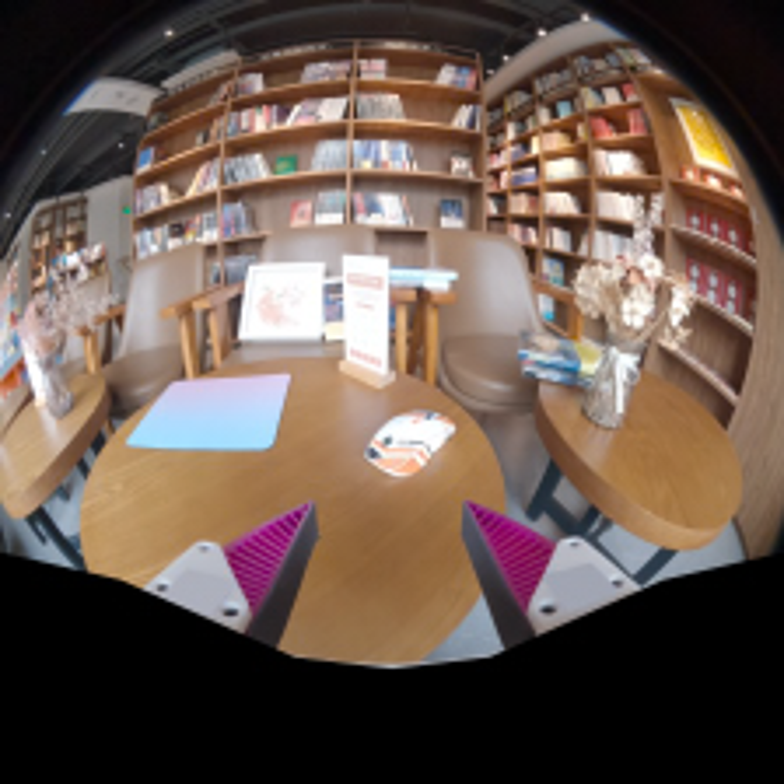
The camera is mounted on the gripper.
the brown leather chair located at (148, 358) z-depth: 86 cm
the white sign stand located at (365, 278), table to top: 20 cm
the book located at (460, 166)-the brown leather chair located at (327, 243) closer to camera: the brown leather chair
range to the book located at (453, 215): 179 cm
